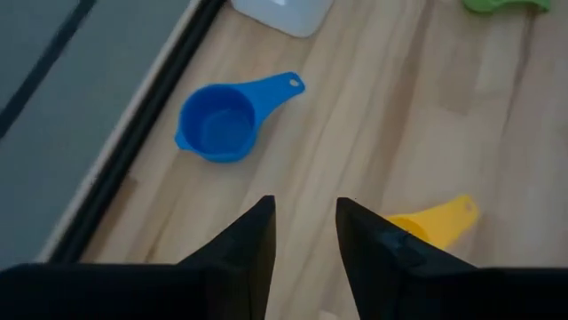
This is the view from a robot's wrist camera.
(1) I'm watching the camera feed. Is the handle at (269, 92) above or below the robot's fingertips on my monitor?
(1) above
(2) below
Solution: 1
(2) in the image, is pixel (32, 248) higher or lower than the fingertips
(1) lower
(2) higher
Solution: 1
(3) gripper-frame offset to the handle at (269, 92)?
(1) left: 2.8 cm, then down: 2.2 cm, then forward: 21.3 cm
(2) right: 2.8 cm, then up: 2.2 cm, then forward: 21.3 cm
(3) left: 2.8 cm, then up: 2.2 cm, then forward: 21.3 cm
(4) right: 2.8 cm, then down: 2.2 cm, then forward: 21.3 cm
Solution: 3
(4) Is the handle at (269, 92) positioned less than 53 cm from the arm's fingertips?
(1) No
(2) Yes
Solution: 2
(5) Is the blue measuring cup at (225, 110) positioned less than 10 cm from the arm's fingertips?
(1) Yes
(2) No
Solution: 2
